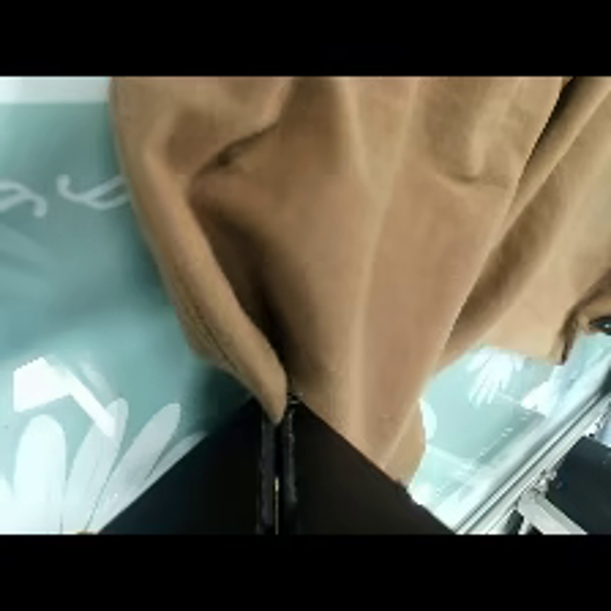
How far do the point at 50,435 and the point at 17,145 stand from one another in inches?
2.94

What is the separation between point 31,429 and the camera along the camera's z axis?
0.165 m

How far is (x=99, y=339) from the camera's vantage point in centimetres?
17.0

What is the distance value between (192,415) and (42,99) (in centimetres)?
10.8

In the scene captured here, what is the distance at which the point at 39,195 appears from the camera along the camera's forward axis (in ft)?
0.469

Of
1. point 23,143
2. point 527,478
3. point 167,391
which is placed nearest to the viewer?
point 23,143

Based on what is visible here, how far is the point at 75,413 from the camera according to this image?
17.3cm

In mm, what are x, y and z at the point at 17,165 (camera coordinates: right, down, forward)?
(-56, -32, 137)

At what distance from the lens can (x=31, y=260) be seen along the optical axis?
0.484ft

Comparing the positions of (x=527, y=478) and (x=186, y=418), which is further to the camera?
(x=527, y=478)

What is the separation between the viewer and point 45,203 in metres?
0.145

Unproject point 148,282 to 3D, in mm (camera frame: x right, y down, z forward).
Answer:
(-36, -9, 175)

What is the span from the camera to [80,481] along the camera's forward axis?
184mm

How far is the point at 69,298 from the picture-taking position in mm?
159

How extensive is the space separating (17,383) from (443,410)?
0.259 metres

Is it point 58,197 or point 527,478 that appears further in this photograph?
point 527,478

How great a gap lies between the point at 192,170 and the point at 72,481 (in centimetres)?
9.2

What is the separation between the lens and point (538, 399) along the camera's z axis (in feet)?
1.637

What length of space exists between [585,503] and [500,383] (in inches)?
11.74

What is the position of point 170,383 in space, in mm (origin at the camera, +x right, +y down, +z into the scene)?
(-34, 20, 195)

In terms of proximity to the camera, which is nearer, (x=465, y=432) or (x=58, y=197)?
(x=58, y=197)

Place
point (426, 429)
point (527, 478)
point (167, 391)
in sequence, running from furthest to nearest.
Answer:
point (527, 478) → point (426, 429) → point (167, 391)
